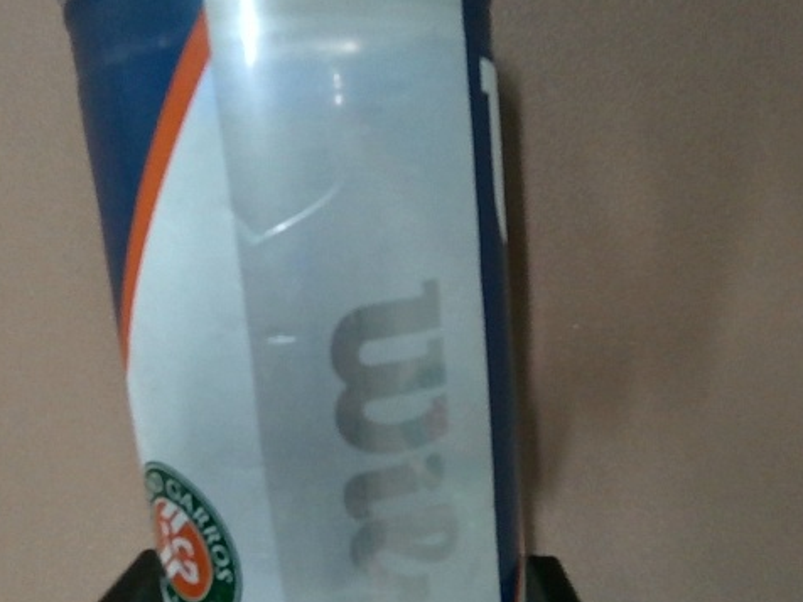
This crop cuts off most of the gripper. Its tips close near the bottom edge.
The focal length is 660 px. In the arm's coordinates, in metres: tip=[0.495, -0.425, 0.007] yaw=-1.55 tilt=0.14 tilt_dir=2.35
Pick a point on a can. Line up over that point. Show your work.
Can: pixel (328, 376)
Going straight down, the gripper lands at: (359, 566)
Error right in the picture: about 0.008 m, ignoring height (the point only appears left of the landing spot because of the viewpoint)
Error up in the picture: about 0.070 m
Picture right, in the arm's axes = (cos(yaw), sin(yaw)) = (cos(-1.55), sin(-1.55)) = (0.021, -1.000)
Picture up, in the arm's axes = (-sin(yaw), cos(yaw)) = (1.000, 0.021)
Move = error right * picture right + error up * picture up = 0.008 * (0.021, -1.000) + 0.070 * (1.000, 0.021) = (0.070, -0.007) m
Goal = tip + move = (0.495, -0.425) + (0.070, -0.007) = (0.565, -0.432) m
Distance to move = sqrt(0.070^2 + (-0.007)^2) = 0.070 m
Lined up before moving (within 0.02 m)? 0.070 >= 0.02, so no
